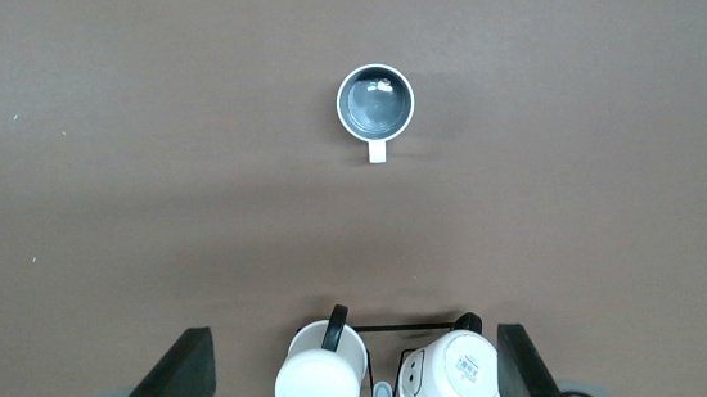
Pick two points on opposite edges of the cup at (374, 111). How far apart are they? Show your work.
True span ≈ 8.6 cm
Endpoints: (349, 130), (409, 86)
Span in pixels = √((409 − 349)² + (130 − 86)²) = 74 px
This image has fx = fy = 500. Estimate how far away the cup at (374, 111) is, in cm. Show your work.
Depth = focal length × true span ÷ span in pixels = 500 × 8.6 ÷ 74 = 58.1 cm
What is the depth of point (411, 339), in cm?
65.9
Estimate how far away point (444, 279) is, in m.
0.649
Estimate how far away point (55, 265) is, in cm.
65.1
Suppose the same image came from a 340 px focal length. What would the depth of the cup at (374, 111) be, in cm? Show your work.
Depth = focal length × true span ÷ span in pixels = 340 × 8.6 ÷ 74 = 39.5 cm
